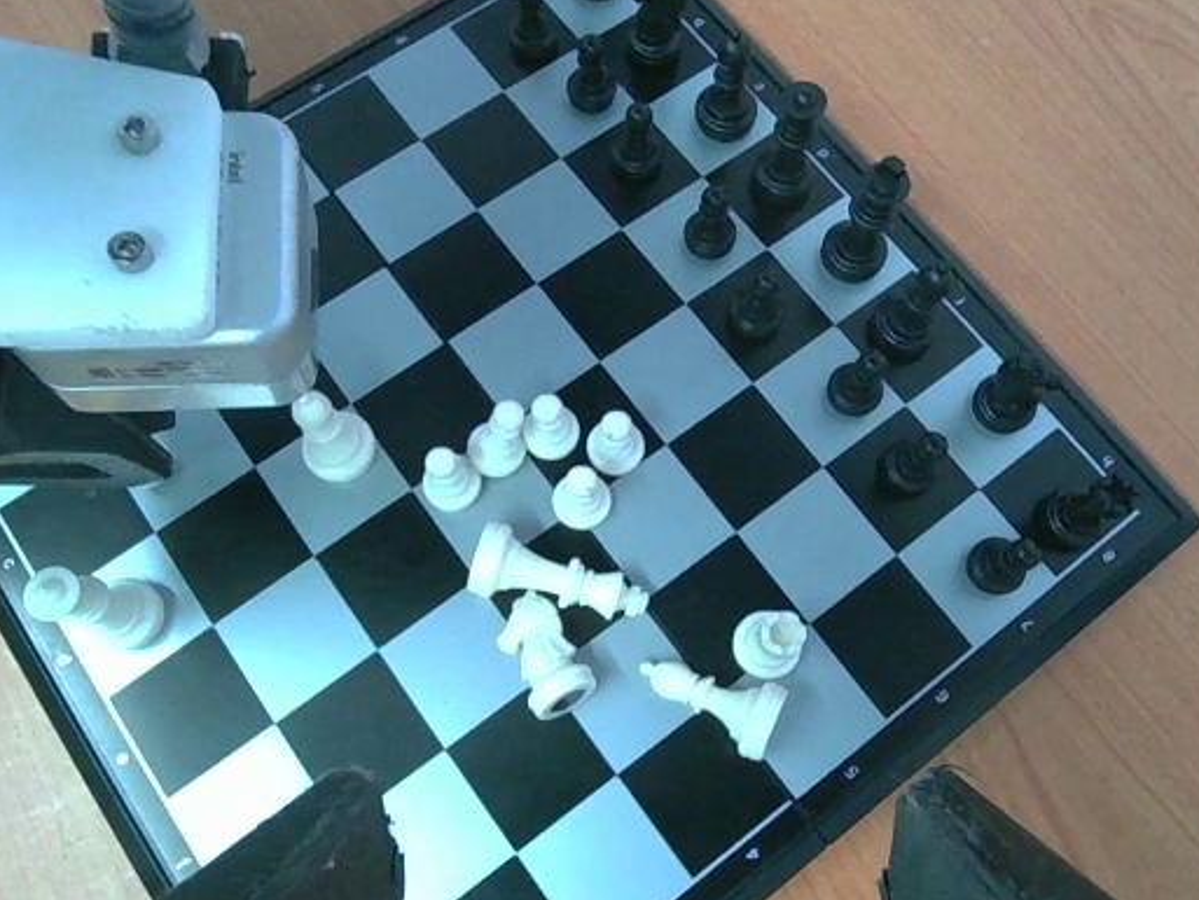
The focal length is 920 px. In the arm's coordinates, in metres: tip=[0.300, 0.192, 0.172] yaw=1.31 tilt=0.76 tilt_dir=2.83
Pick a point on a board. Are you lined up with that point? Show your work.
Board: pixel (587, 847)
Spot straight below the gripper: (617, 800)
Offset right in the picture ≈ -0.007 m
Offset up in the picture ≈ -0.011 m
Picture right, in the arm's axes = (cos(yaw), sin(yaw)) = (cos(1.31), sin(1.31)) = (0.258, 0.966)
Picture up, in the arm's axes = (-sin(yaw), cos(yaw)) = (-0.966, 0.258)
Move = offset right × picture right + offset up × picture up = -0.007 × (0.258, 0.966) + (-0.011) × (-0.966, 0.258) = (0.009, -0.010) m
New position = tip + move = (0.300, 0.192) + (0.009, -0.010) = (0.309, 0.182) m
Length of the move = √(0.009² + (-0.010)²) = 0.013 m
Lined up (within 0.02 m)? 0.013 < 0.02, so yes
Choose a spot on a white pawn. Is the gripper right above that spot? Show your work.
White pawn: pixel (618, 447)
Spot straight below the gripper: (617, 800)
Offset right in the picture ≈ -0.001 m
Offset up in the picture ≈ 0.090 m
Picture right, in the arm's axes = (cos(yaw), sin(yaw)) = (cos(1.31), sin(1.31)) = (0.258, 0.966)
Picture up, in the arm's axes = (-sin(yaw), cos(yaw)) = (-0.966, 0.258)
Move = offset right × picture right + offset up × picture up = -0.001 × (0.258, 0.966) + 0.090 × (-0.966, 0.258) = (-0.087, 0.022) m
New position = tip + move = (0.300, 0.192) + (-0.087, 0.022) = (0.213, 0.214) m
Length of the move = √((-0.087)² + 0.022²) = 0.090 m
Lined up (within 0.02 m)? 0.090 ≥ 0.02, so no
